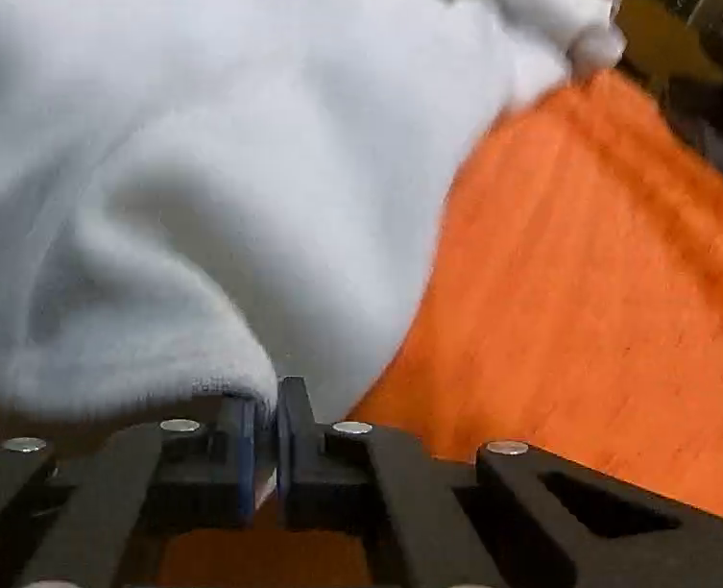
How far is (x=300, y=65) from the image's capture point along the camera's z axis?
0.949ft

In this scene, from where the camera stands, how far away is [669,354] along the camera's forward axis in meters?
0.335

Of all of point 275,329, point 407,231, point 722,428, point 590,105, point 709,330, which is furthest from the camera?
point 590,105

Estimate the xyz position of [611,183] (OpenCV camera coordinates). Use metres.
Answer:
(0.175, -0.072, 0.474)

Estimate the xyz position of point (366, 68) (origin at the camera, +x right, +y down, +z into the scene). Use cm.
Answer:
(0.3, -10.0, 31.0)

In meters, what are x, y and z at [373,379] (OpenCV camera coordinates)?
(0.004, 0.026, 0.221)

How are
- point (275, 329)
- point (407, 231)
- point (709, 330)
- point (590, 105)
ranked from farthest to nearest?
1. point (590, 105)
2. point (709, 330)
3. point (407, 231)
4. point (275, 329)

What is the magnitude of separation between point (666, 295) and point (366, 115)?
0.694 feet

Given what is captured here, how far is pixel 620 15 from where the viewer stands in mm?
1005

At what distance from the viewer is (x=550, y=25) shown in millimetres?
628

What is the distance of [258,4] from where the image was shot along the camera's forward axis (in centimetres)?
32.8

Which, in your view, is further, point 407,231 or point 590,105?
point 590,105

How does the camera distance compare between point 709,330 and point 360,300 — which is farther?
point 709,330

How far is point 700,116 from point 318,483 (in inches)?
29.74

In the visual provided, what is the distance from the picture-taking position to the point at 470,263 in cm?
29.7

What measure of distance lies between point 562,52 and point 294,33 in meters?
0.398

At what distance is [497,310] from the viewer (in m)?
0.283

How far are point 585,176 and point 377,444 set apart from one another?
396mm

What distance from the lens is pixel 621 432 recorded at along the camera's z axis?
0.879ft

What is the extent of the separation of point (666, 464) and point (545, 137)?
10.35 inches

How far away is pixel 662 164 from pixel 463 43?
0.234 m

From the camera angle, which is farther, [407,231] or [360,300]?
[407,231]

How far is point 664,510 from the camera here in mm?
76
